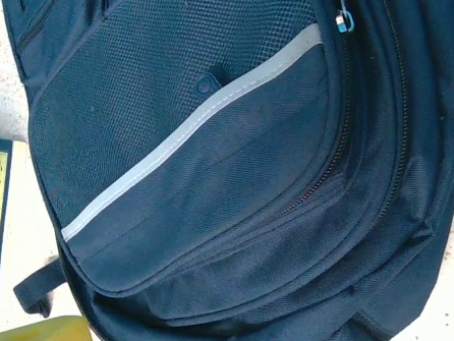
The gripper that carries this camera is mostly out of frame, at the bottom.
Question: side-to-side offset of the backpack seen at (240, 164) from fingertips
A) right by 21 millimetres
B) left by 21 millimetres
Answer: B

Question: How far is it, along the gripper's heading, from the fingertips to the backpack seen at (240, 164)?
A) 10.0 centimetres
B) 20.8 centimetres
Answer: A

